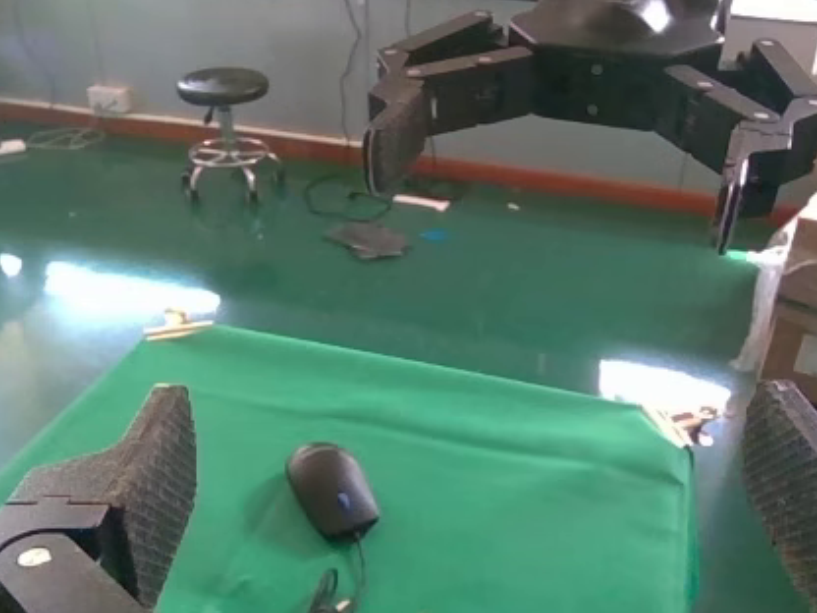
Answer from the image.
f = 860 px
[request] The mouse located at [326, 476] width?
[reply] Maybe 6 cm.
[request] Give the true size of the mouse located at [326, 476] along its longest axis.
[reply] Roughly 9 cm at its longest.
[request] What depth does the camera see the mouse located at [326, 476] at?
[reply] 69 cm.
